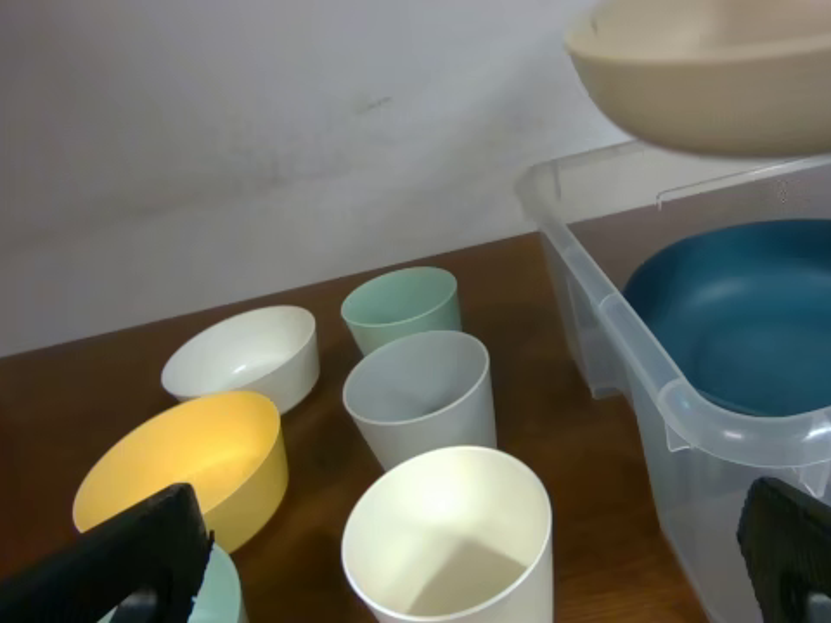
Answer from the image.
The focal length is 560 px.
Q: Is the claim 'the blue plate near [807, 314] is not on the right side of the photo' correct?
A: no
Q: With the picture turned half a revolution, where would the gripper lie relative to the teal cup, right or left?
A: left
